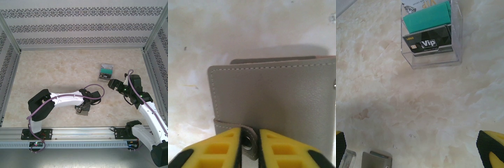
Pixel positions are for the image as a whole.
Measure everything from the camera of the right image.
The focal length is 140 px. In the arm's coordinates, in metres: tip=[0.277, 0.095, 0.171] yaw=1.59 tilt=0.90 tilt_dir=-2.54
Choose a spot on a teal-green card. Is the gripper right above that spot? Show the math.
Teal-green card: at (429, 19)
Spot straight below the gripper: (467, 128)
Error right in the picture ≈ -0.030 m
Error up in the picture ≈ 0.184 m
Picture right, in the arm's axes = (cos(yaw), sin(yaw)) = (cos(1.59), sin(1.59)) = (-0.019, 1.000)
Picture up, in the arm's axes = (-sin(yaw), cos(yaw)) = (-1.000, -0.019)
Move = error right × picture right + error up × picture up = -0.030 × (-0.019, 1.000) + 0.184 × (-1.000, -0.019) = (-0.183, -0.033) m
Target = tip + move = (0.277, 0.095) + (-0.183, -0.033) = (0.094, 0.062) m
Distance to move = √((-0.183)² + (-0.033)²) = 0.186 m
Lined up (within 0.02 m)? 0.186 ≥ 0.02, so no
